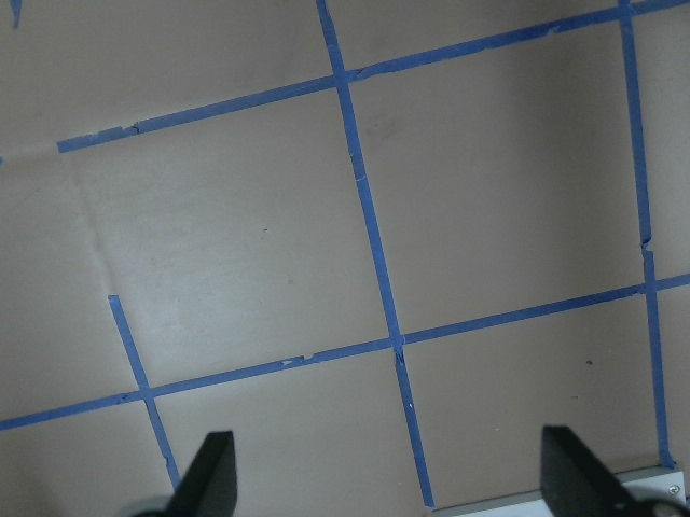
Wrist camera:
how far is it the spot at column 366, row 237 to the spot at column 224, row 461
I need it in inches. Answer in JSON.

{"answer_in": 12.9}

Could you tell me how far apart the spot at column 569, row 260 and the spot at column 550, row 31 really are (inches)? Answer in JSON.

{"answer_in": 7.7}

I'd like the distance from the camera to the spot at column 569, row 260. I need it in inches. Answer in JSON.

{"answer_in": 17.9}

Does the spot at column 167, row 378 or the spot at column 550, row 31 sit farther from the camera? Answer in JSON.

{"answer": "spot at column 167, row 378"}

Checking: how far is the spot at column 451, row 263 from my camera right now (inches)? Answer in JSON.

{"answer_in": 17.9}

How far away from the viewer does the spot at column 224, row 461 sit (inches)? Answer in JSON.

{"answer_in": 5.3}

